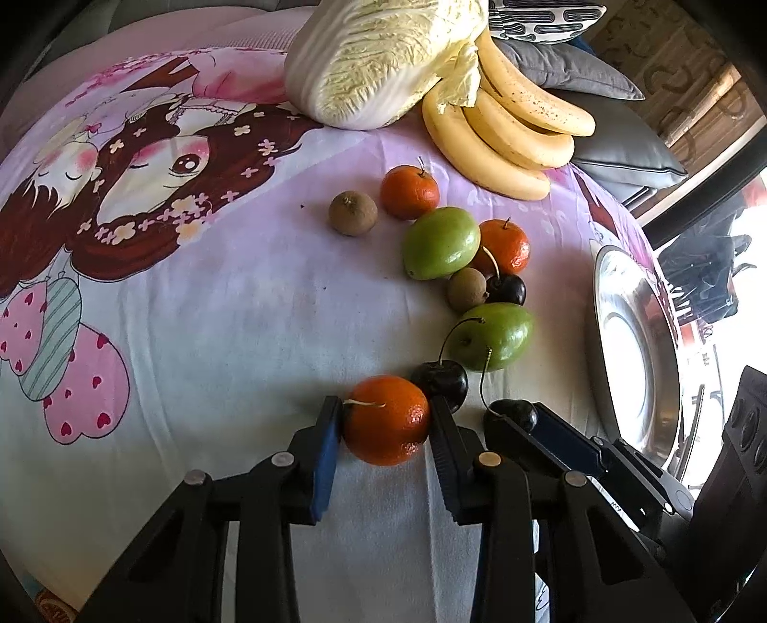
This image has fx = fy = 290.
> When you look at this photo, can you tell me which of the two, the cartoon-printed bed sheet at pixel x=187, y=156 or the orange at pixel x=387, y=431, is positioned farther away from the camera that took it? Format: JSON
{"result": "cartoon-printed bed sheet"}
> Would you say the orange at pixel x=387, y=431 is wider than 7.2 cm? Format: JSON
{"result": false}
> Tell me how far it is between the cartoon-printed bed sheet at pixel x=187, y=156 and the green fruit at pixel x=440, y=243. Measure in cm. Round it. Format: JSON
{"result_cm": 18}
